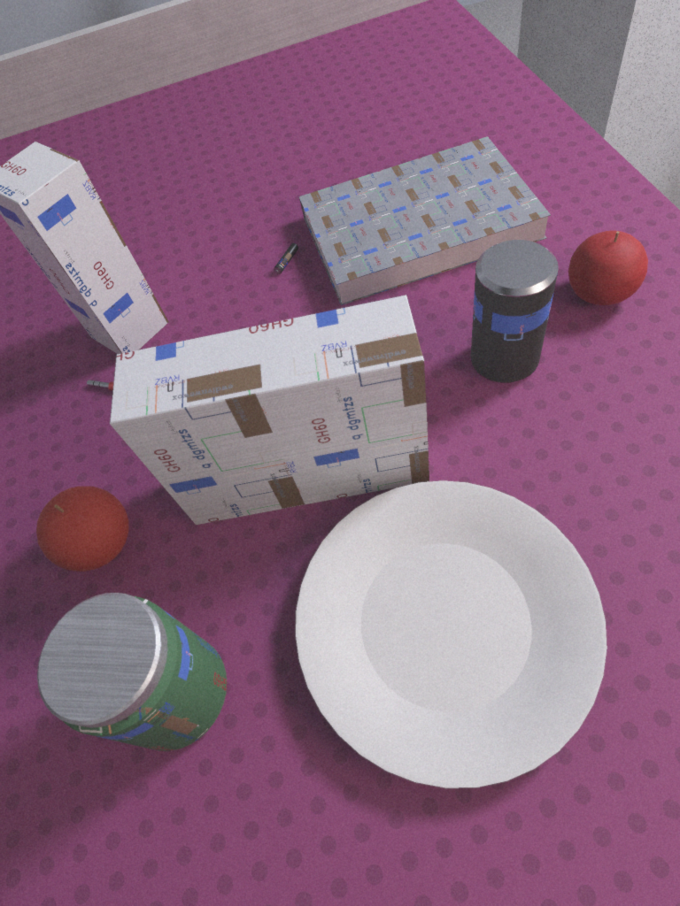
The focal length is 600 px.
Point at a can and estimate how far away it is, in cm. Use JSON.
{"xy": [511, 309], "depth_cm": 49.1}
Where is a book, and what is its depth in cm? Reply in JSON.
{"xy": [420, 218], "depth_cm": 67.4}
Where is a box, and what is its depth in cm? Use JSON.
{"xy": [78, 247], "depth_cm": 56.0}
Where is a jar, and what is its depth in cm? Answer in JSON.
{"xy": [131, 674], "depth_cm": 35.4}
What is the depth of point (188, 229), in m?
0.779
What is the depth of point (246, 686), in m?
0.466
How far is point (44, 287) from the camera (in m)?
0.761
